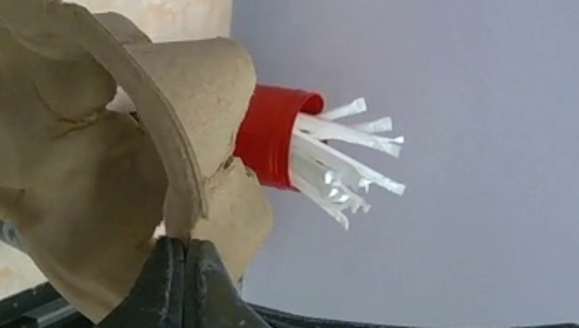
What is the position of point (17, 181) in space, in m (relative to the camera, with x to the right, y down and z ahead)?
(-0.072, 0.005, 0.180)

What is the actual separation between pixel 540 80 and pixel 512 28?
0.208 ft

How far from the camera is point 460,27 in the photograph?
0.840m

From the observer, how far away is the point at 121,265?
0.580 ft

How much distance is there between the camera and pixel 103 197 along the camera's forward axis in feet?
0.589

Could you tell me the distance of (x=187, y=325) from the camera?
0.322ft

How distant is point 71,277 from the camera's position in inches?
7.00

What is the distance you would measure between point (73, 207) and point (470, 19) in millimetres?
724

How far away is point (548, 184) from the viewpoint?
32.72 inches

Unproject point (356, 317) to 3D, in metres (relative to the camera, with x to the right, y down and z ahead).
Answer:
(0.082, 0.198, 0.951)

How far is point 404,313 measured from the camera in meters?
0.921

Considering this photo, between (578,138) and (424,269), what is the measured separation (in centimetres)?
23.1

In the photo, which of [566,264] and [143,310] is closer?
[143,310]

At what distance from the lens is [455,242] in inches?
34.76

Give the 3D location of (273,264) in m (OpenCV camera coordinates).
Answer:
(-0.026, 0.137, 0.990)

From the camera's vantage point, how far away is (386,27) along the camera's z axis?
0.873 m

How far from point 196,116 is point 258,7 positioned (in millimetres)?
800

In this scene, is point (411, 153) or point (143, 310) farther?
point (411, 153)

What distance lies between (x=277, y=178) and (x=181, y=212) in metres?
0.586
